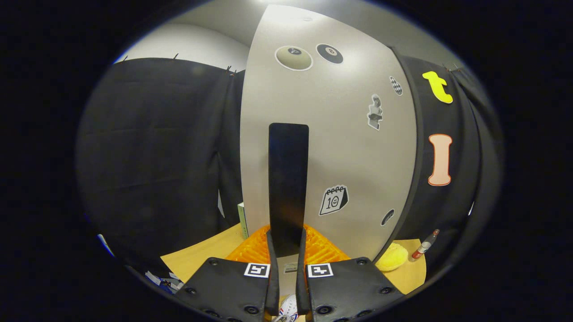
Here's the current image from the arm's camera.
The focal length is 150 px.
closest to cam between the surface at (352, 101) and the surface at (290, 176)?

surface at (290, 176)

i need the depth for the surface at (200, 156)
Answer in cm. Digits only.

80.3

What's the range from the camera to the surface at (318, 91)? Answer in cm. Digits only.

13.5

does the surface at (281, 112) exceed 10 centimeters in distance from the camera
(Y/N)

Y

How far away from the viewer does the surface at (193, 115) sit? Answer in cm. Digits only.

71.9

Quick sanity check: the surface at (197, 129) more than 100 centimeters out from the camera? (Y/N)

N

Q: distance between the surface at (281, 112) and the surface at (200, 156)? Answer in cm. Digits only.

87.4

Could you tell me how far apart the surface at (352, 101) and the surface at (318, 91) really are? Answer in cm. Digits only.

4.3

